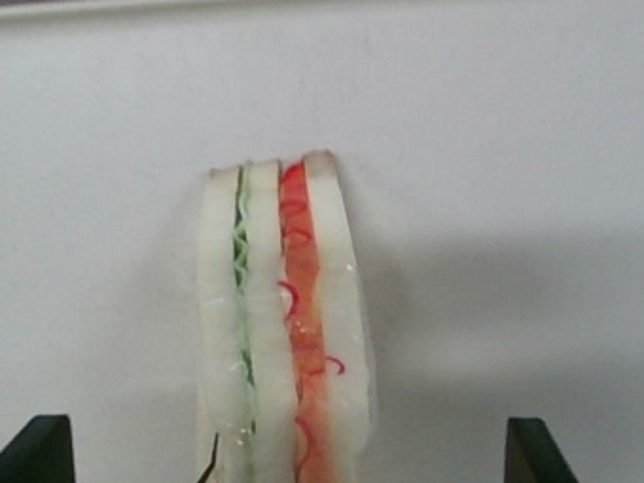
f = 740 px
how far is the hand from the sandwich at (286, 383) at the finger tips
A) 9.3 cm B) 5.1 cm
B)
